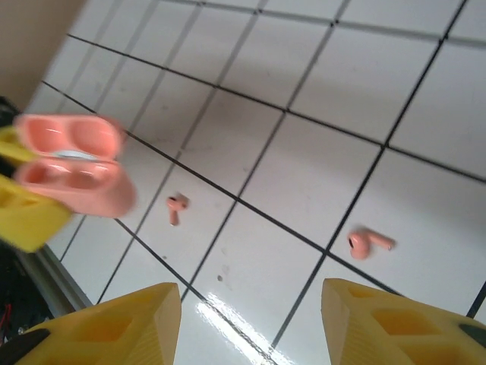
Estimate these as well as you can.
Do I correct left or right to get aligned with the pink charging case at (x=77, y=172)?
Left, no doubt.
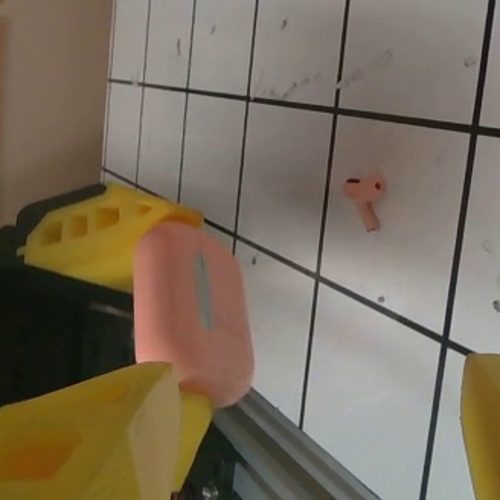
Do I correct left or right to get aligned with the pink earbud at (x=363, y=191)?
Right, no doubt.
